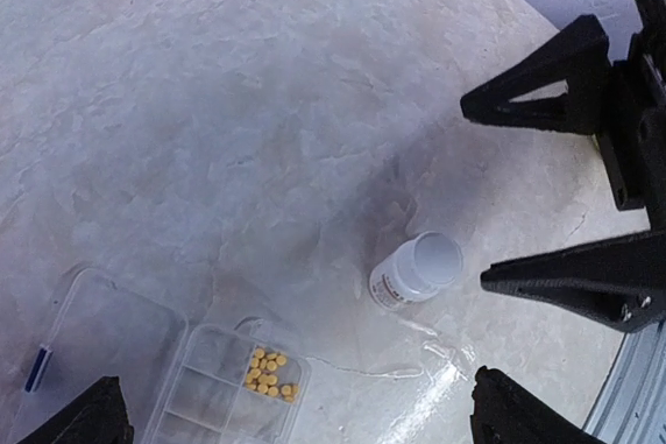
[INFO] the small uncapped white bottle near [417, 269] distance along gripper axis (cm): 9.1
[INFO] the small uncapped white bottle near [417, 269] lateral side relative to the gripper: right
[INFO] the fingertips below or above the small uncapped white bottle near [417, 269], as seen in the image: below
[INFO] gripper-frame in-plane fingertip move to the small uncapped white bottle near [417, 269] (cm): right: 5.7; down: 2.6
